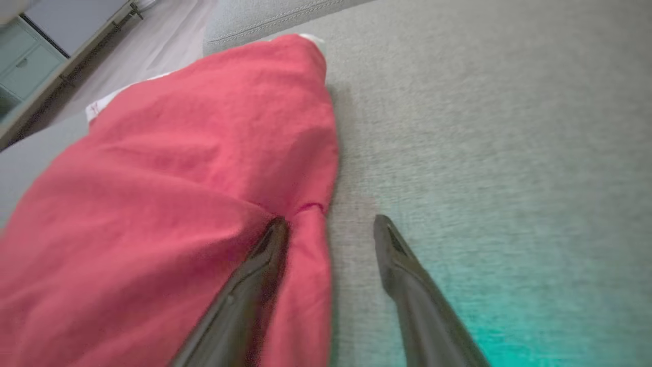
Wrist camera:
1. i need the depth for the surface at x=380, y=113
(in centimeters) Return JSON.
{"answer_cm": 13.0}
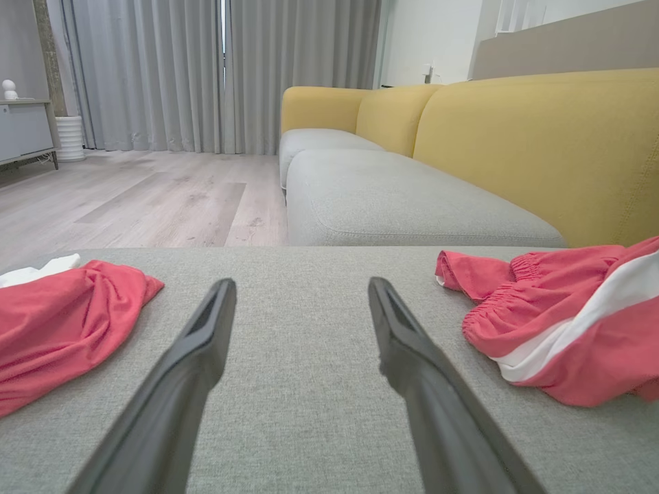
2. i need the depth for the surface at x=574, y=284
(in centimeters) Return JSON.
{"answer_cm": 26.3}
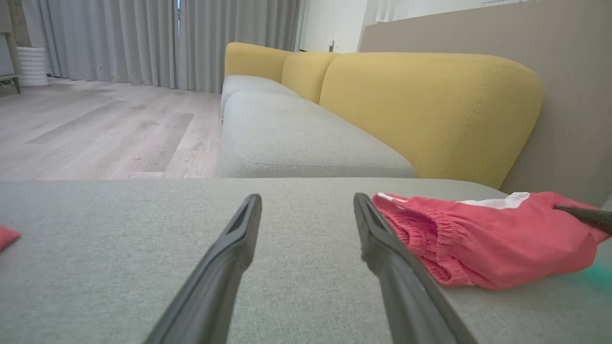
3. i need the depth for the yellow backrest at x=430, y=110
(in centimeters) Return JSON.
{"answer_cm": 73.0}
